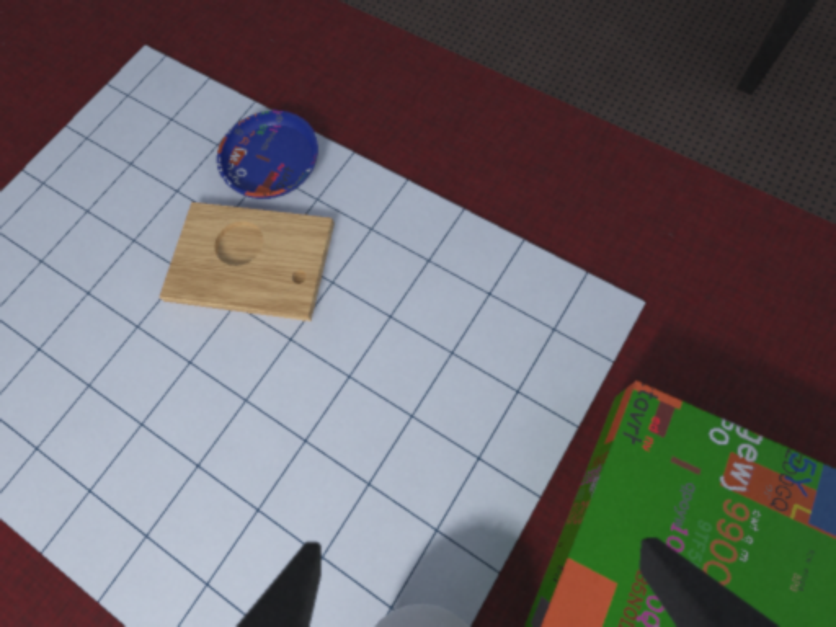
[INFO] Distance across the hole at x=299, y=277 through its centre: 10 mm
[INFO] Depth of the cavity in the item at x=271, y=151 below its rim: 9 mm
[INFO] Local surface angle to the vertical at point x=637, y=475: 90°
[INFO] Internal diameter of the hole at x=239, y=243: 34 mm
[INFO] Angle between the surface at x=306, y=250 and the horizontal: 0°
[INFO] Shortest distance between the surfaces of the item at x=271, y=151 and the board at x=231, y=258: 8 mm
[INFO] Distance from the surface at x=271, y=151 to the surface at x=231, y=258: 90 mm
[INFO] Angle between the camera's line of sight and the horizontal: 69°
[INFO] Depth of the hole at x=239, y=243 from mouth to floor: 6 mm
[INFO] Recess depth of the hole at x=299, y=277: 5 mm
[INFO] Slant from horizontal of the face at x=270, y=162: 0°
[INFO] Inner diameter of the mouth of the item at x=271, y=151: 69 mm
